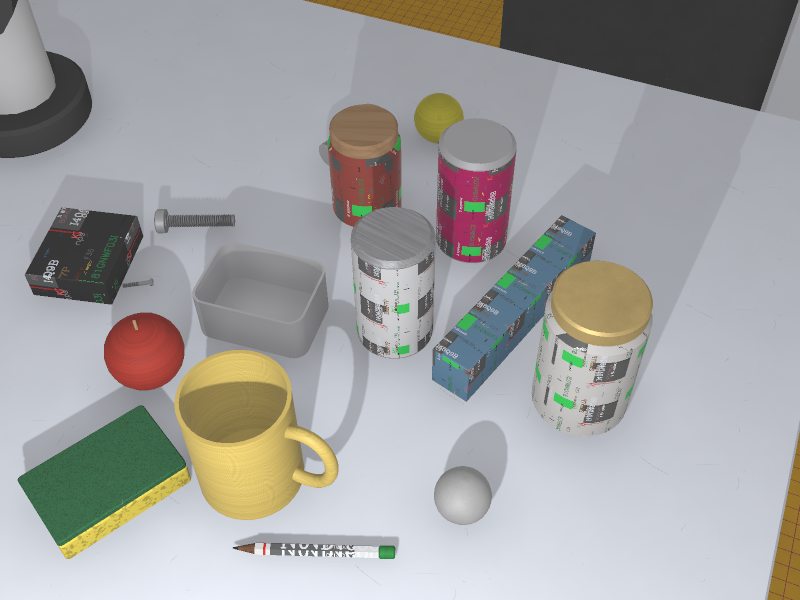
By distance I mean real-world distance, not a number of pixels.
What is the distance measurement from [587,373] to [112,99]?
0.627 m

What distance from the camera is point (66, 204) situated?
3.122 ft

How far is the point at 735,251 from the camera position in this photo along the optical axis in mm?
904

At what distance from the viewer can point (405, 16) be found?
8.514 feet

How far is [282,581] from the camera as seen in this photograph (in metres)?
0.702

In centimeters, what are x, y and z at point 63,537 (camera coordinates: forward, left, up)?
(69.5, 24.0, -16.9)

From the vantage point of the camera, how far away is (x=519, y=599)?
0.692 metres

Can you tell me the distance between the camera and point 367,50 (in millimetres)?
1107

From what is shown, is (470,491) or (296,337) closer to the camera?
(470,491)

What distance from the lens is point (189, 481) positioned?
29.60 inches

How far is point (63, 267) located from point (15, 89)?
0.742 feet

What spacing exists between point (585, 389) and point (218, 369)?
27.0cm

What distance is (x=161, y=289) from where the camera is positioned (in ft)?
2.889

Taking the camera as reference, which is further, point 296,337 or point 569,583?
point 296,337

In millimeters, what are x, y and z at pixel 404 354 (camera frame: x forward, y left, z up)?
(821, -4, -46)

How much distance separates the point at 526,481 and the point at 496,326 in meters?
0.127

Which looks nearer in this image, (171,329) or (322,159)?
(171,329)
